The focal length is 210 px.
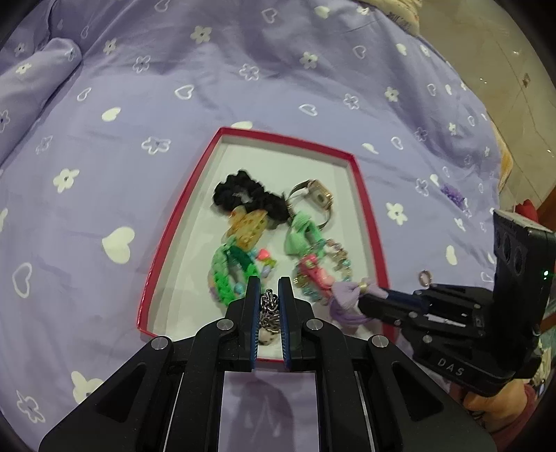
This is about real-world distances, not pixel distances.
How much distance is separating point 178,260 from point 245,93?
0.328m

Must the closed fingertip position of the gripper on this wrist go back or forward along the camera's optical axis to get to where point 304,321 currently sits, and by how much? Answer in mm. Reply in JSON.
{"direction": "back", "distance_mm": 48}

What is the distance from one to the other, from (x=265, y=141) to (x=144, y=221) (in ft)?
0.679

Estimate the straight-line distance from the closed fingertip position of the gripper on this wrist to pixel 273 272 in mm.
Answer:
71

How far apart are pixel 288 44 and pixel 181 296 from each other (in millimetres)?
493

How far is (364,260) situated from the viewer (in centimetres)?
22.5

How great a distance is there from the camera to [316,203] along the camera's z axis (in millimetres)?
264

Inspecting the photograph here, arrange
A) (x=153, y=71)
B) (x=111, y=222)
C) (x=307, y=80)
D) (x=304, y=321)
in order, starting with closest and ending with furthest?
(x=304, y=321) < (x=111, y=222) < (x=153, y=71) < (x=307, y=80)

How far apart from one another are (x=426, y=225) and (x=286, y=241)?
10.72 inches

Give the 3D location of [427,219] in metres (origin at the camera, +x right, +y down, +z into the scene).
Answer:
(0.288, -0.017, 0.311)

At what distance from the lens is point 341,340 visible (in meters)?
0.067

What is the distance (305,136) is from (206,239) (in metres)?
0.245

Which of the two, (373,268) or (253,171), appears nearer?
(373,268)

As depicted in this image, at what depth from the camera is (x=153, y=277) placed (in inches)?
6.01

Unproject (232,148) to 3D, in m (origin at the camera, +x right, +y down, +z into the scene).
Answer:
(-0.053, -0.118, 0.300)

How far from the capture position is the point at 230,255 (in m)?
0.183

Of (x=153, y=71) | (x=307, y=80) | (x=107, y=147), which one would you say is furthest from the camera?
(x=307, y=80)

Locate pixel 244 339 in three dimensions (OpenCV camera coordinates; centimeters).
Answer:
(-0.9, 4.1, 7.2)

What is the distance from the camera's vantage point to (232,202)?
0.729 ft

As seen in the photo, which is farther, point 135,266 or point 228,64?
point 228,64

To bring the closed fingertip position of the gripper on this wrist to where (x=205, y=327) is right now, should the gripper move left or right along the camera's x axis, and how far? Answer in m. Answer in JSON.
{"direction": "left", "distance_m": 0.024}

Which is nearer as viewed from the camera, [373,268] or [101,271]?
[101,271]

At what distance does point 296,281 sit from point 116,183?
0.231 m

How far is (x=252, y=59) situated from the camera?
0.343 meters

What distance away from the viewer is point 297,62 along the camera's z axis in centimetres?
36.1

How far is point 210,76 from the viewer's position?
12.83 inches

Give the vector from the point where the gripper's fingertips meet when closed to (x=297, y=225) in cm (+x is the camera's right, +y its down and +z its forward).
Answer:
(3.0, -3.8, 8.3)
